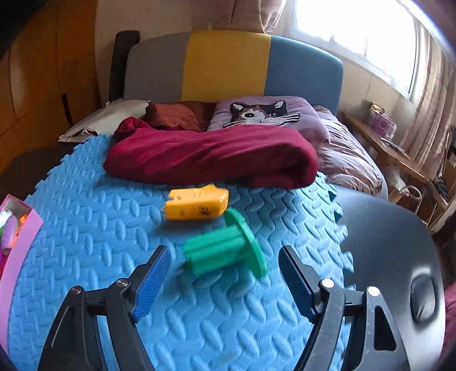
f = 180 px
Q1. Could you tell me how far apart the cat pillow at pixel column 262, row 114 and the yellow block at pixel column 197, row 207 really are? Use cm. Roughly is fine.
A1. About 47 cm

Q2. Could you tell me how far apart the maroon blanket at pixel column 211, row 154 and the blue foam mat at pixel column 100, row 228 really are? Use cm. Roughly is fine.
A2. About 17 cm

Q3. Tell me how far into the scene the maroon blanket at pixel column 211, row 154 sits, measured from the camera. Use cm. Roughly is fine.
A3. About 21 cm

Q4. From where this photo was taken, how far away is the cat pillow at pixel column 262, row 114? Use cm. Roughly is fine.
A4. About 52 cm

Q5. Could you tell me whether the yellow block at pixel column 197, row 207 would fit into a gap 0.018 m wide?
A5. No

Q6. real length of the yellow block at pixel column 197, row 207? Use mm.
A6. About 71 mm

